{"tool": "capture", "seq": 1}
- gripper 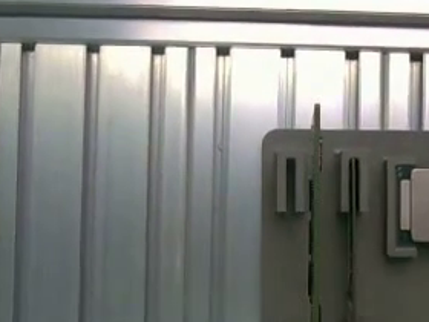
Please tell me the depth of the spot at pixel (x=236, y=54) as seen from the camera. 37.8 centimetres
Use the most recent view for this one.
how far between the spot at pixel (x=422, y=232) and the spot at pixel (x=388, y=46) 11.7 centimetres
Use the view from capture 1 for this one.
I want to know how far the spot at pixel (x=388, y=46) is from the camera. 36.9 centimetres
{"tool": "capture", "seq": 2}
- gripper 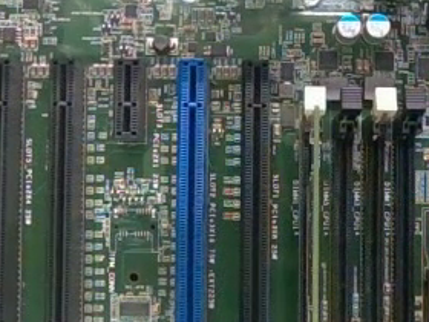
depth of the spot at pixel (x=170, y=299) 20.0 centimetres
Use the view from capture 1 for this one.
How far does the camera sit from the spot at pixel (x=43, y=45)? 38.8 centimetres
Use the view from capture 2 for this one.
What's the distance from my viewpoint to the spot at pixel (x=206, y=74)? 20.2 centimetres
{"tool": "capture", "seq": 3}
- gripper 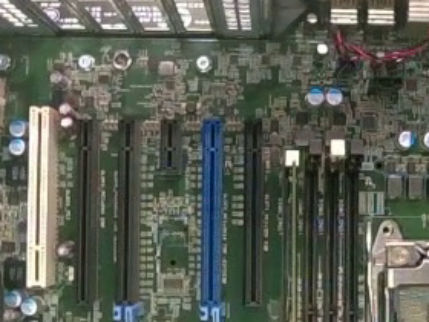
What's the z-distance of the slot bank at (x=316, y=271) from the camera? 29.6 centimetres
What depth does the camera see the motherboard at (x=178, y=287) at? 30.2 centimetres
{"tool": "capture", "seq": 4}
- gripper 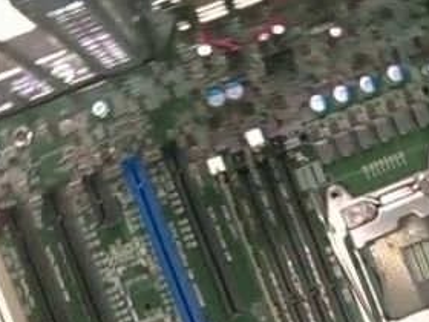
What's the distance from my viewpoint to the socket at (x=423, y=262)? 29.0 centimetres
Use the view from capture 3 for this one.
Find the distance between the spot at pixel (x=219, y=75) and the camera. 31.1 centimetres
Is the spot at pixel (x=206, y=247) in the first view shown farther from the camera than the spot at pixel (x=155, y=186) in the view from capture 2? yes
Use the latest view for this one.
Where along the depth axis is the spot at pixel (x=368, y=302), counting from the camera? 29.1 centimetres
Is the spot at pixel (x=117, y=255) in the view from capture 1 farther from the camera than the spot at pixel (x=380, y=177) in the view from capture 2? yes
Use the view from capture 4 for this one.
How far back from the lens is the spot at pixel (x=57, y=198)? 30.8 centimetres
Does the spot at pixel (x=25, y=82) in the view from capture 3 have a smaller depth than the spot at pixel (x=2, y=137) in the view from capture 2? no
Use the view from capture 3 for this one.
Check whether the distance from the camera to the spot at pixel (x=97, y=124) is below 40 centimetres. yes
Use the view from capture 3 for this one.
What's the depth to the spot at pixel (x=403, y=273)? 28.6 centimetres
